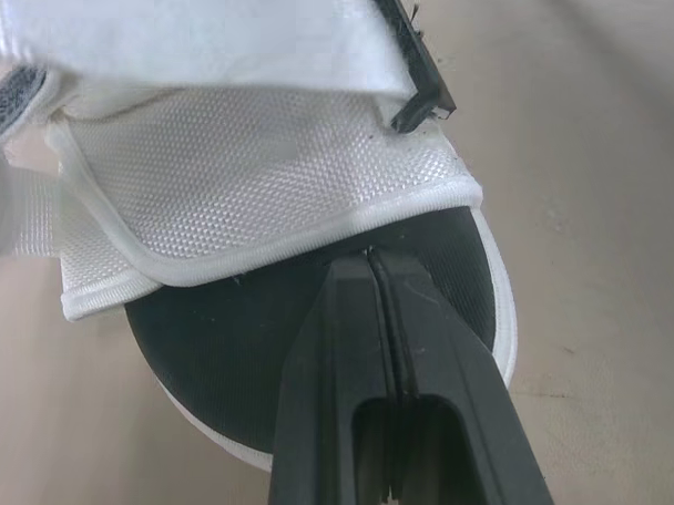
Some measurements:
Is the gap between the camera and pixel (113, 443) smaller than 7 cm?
No.
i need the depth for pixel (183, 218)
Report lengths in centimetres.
10.4 cm.
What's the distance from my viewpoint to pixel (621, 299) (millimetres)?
98 mm.
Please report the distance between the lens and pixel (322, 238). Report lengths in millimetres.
96 mm.
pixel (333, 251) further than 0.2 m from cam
No.
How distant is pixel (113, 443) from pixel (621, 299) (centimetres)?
13.8 cm.
